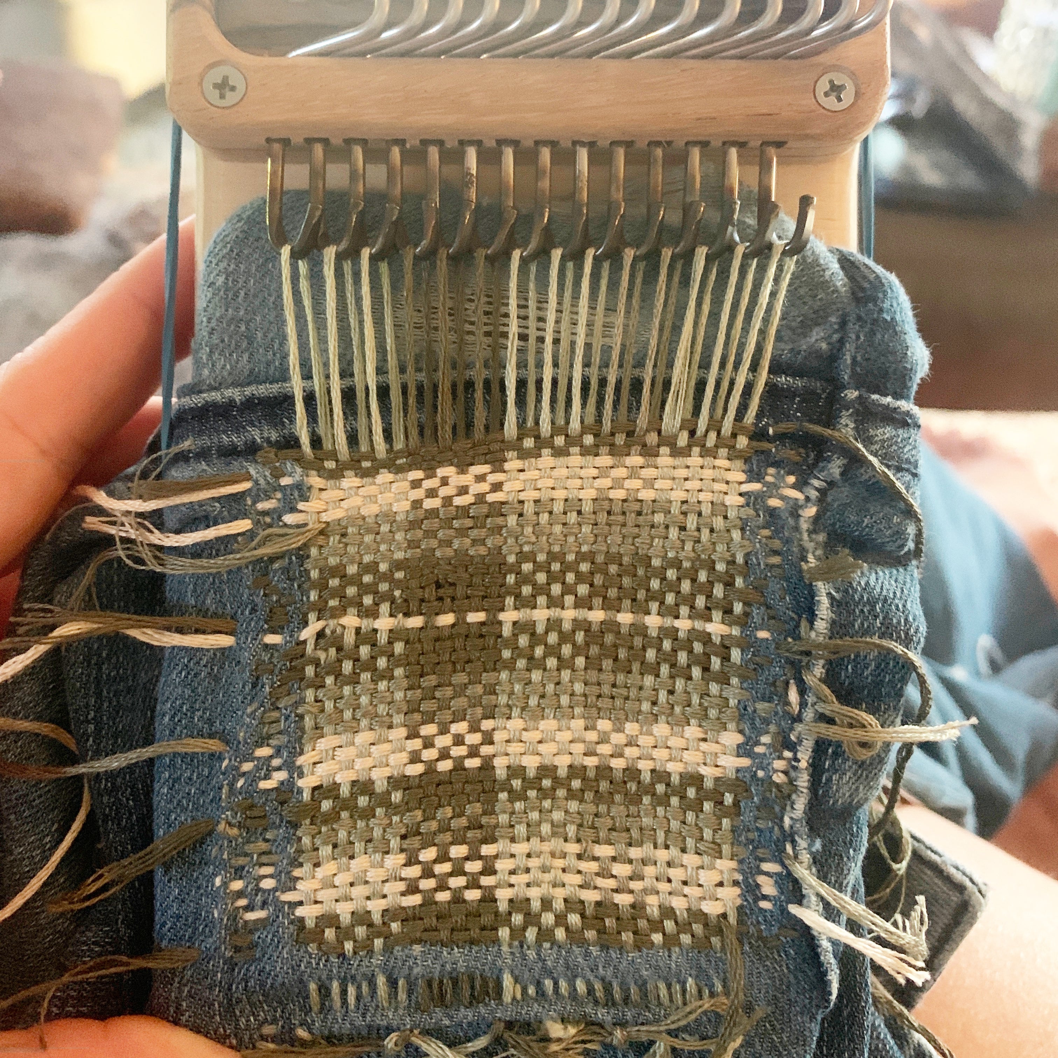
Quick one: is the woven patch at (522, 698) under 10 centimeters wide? Yes.
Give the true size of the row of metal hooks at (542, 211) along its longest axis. Approximately 6.2 centimeters.
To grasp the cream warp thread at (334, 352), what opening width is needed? Approximately 0.1 centimeters.
